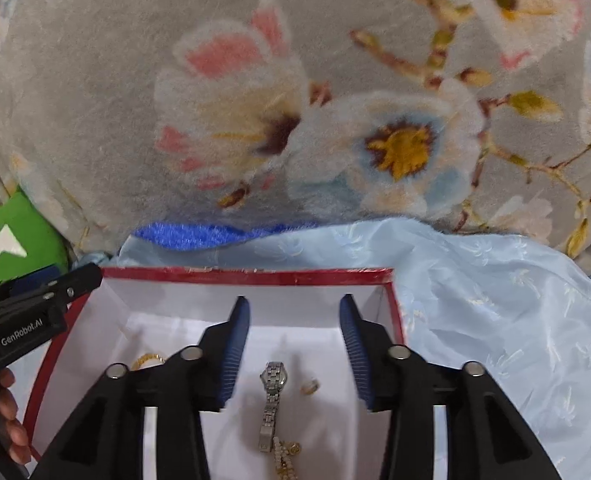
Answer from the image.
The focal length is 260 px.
Which is closer: pixel (220, 449), pixel (218, 145)? Answer in JSON.
=> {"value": "pixel (220, 449)"}
Which is closer: pixel (304, 328), pixel (209, 106)? Answer in JSON.
=> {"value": "pixel (209, 106)"}
Find the depth of pixel (327, 142). Use cm. Round it. Answer in JSON.
=> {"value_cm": 24}
Report the depth value at pixel (255, 343). Use cm. Round it. Answer in JSON.
=> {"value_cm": 26}
Looking at this photo, what's the depth of pixel (419, 305) in cm? Round it. Answer in JSON.
=> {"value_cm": 24}
